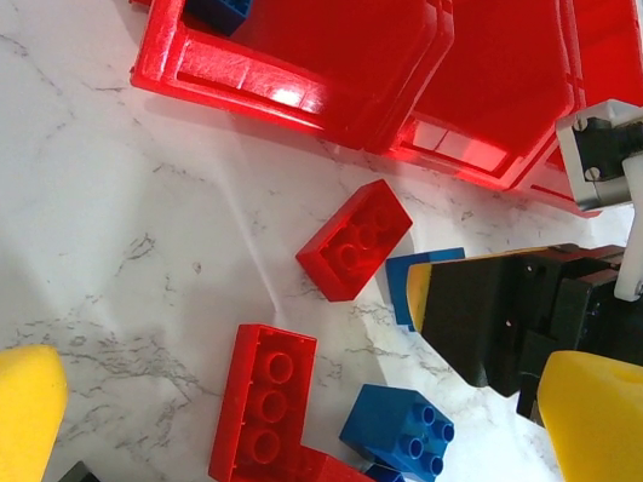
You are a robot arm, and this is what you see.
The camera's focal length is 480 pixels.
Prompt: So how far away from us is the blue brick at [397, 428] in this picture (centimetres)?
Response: I'd estimate 21.8 cm.

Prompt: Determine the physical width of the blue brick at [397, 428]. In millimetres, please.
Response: It's about 49 mm across.

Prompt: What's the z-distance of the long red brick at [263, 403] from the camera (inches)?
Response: Approximately 7.9 in.

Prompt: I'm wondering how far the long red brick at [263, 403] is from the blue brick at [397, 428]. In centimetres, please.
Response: I'd say 6.5 cm.

